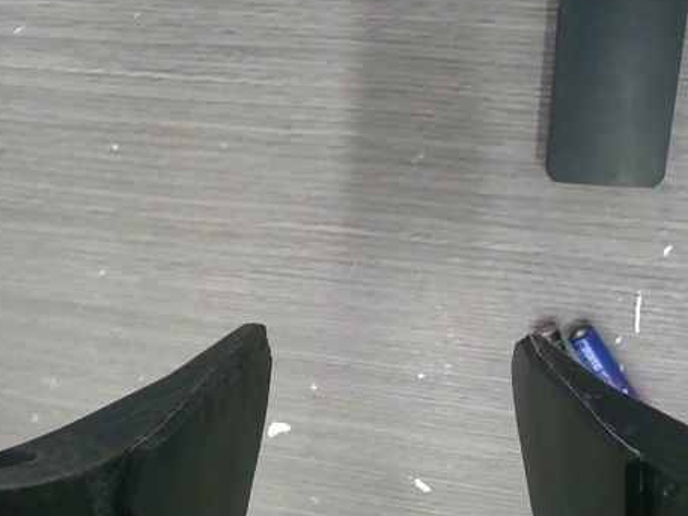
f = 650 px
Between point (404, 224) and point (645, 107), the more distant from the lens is point (404, 224).
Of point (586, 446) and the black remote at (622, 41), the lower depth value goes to point (586, 446).
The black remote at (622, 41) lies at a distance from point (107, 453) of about 0.186 meters.
